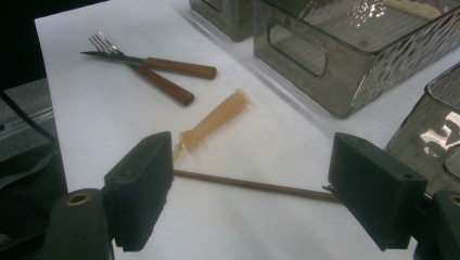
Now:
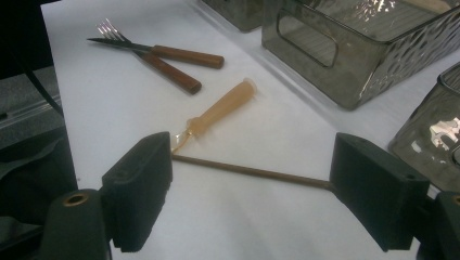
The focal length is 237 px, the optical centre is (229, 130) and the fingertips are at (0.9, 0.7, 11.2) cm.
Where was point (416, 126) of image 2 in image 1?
[407, 134]
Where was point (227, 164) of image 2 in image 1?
[221, 177]
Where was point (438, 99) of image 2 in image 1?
[427, 108]
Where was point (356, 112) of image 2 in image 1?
[348, 120]
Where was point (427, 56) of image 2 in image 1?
[417, 63]
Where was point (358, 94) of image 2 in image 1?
[350, 103]
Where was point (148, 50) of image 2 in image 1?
[141, 62]
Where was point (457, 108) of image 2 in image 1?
[444, 118]
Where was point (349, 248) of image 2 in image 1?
out of view
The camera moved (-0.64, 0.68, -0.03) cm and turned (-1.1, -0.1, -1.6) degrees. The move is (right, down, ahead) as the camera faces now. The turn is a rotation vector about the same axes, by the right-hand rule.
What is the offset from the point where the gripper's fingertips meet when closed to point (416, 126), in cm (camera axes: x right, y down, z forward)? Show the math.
Same point in image 1: (407, 134)
Lens distortion: small, but the parallax is too slight for a reliable depth
Depth by eye ~ 17.1 cm
Right of the camera = (x - centre x) * depth / focal length = (416 - 229) * 17.1 / 237 = 13.5 cm
Down from the camera = (y - centre y) * depth / focal length = (126 - 130) * 17.1 / 237 = -0.3 cm
From the fingertips = (right, down, depth) - fingertips = (13.5, -0.3, 17.1) - (0.9, 0.7, 11.2) = (12.6, -1.0, 5.9) cm
Is that point where the fingertips would close? no
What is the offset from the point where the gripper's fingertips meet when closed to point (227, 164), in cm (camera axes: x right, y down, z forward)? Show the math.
Same point in image 1: (221, 177)
Lens distortion: small
Corrected for the turn = (221, 177) rotated by (1.1, 0.1, 1.6) degrees = (220, 172)
Parallax in y = 172 - 164 = 8 px, too small to triangulate
Depth by eye ~ 20.3 cm
Right of the camera = (x - centre x) * depth / focal length = (227 - 229) * 20.3 / 237 = -0.2 cm
Down from the camera = (y - centre y) * depth / focal length = (164 - 130) * 20.3 / 237 = 2.9 cm
From the fingertips = (right, down, depth) - fingertips = (-0.2, 2.9, 20.3) - (0.9, 0.7, 11.2) = (-1.1, 2.2, 9.1) cm
Is that point where the fingertips would close? no
